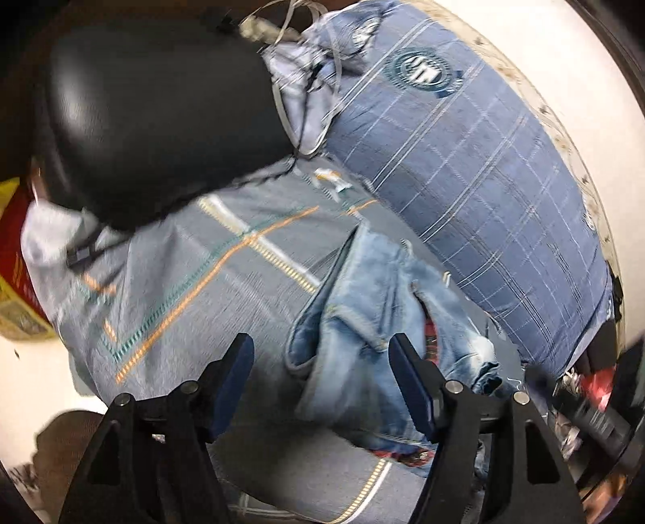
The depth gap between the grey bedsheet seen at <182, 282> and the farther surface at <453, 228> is 0.29 m.
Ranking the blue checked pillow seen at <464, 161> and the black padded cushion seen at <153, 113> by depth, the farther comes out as the blue checked pillow.
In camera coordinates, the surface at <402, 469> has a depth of 0.17 m.
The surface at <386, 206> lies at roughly 0.46 m from the camera.
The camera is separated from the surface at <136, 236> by 0.14 m.
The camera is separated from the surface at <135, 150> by 0.14 m.
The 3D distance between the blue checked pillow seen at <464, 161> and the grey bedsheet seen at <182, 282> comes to 0.51 m.
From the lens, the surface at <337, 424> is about 0.13 m away.
